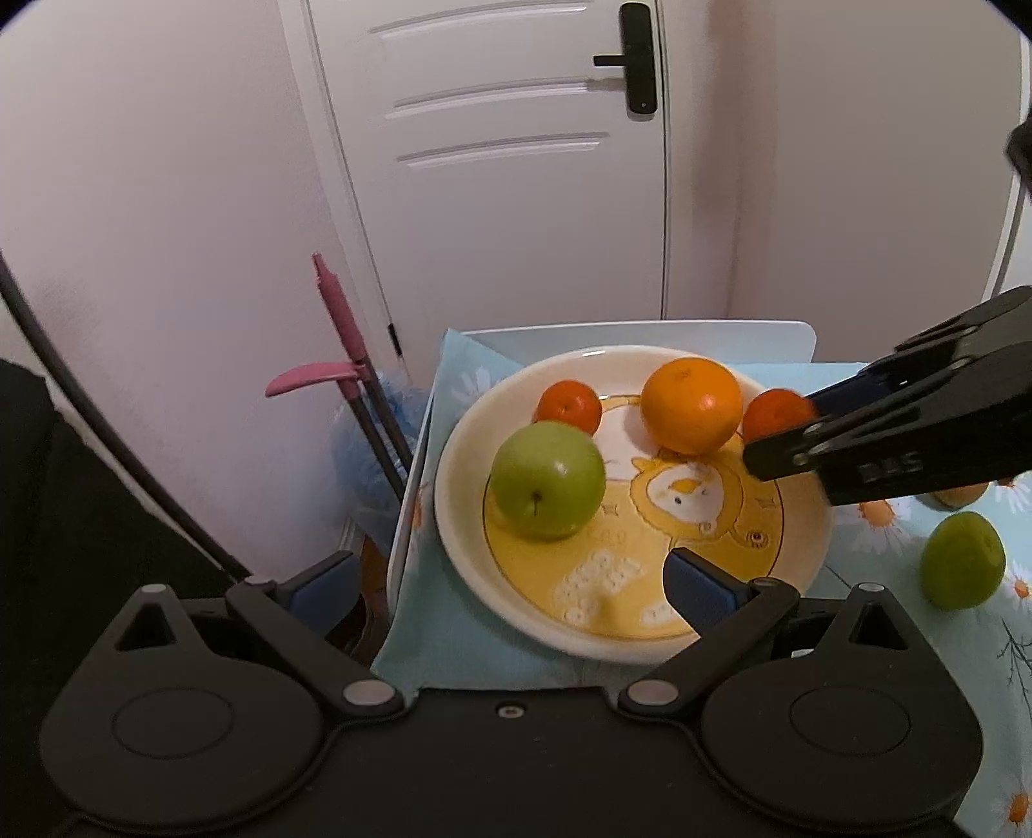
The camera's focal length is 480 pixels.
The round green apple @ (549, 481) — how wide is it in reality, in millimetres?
54 millimetres.
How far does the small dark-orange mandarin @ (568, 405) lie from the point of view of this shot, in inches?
10.2 inches.
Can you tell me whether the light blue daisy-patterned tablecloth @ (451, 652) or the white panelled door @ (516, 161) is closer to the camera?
The light blue daisy-patterned tablecloth.
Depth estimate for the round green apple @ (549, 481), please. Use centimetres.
20.7 centimetres.
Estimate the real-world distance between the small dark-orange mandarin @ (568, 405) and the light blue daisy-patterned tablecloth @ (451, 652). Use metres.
0.141 metres.
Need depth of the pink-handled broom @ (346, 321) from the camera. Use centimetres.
41.3 centimetres.
